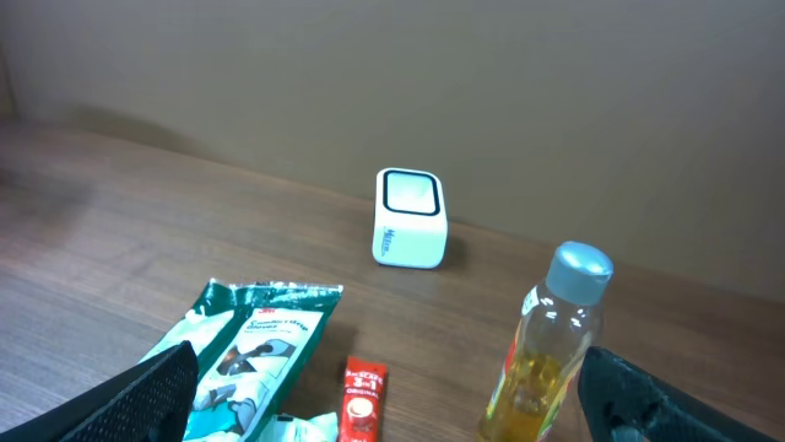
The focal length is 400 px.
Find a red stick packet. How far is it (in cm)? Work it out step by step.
Location: (363, 378)
Edges: (344, 399), (380, 403)
Span in the image = sqrt((380 - 344)**2 + (403 - 399)**2) = 36 px
Actual span ~ 2.7 cm
Depth = focal length * actual span / span in the image = 400 * 2.7 / 36 = 30.0 cm
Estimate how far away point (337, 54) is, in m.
0.601
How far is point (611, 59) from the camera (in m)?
0.500
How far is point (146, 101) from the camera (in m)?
0.741
